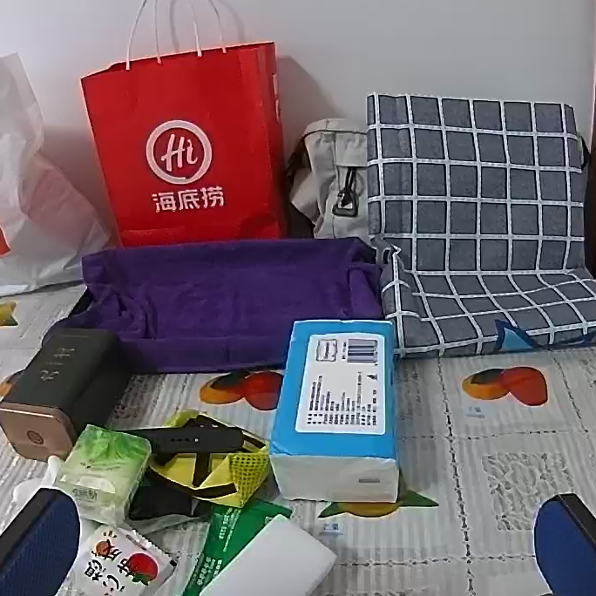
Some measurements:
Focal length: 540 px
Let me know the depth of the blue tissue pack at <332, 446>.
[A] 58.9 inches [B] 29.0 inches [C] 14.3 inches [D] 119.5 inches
C
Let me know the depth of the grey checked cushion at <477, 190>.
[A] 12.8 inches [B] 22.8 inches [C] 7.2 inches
B
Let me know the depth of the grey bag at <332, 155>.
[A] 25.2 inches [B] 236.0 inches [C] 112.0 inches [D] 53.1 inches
A
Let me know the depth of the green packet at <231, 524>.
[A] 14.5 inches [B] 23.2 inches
A
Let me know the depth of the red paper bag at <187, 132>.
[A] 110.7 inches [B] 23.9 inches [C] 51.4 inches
B
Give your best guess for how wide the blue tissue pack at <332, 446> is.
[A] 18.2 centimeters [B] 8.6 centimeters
B
